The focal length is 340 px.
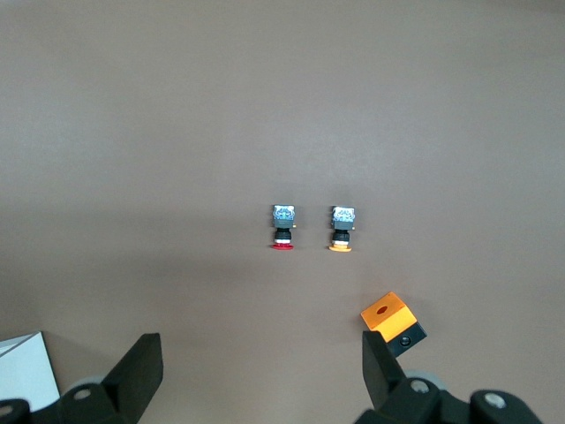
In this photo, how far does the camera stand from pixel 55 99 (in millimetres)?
581

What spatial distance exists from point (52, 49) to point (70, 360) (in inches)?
21.76

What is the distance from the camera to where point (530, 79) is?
587mm

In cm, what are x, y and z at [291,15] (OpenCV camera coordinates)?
(1.2, -33.4, 57.2)

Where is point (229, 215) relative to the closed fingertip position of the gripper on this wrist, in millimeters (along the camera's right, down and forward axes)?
(-86, -55, 441)

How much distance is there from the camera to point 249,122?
0.589 m

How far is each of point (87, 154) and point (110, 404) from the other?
0.591m

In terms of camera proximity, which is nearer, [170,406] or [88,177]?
[88,177]

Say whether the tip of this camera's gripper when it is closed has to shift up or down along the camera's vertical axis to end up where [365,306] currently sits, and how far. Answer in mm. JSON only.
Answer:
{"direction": "down", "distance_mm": 112}

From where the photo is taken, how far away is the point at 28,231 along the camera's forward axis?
1.977 feet

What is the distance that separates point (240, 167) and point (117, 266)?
0.284 metres

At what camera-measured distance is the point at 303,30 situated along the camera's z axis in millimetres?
575

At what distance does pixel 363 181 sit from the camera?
1.974 ft

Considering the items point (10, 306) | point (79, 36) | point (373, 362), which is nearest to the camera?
point (373, 362)

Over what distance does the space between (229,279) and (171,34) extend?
43.3cm

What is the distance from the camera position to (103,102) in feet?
1.914

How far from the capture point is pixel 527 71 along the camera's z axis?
0.586 meters

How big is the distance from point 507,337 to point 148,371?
704 mm

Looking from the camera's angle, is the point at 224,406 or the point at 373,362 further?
the point at 224,406

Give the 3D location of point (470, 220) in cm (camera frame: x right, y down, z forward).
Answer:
(33.3, 1.3, 61.1)

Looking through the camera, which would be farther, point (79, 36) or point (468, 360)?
point (468, 360)

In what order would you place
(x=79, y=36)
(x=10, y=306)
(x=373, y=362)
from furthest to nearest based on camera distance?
(x=10, y=306)
(x=79, y=36)
(x=373, y=362)

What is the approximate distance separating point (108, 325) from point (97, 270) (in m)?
0.104

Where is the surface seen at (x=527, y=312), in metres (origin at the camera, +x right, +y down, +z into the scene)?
(0.451, 0.184, 0.629)

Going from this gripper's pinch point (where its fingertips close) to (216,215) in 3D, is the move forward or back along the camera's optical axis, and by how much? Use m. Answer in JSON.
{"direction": "forward", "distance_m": 0.441}

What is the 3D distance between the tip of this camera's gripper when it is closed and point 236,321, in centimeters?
48.8

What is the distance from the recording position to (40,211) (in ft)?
1.967
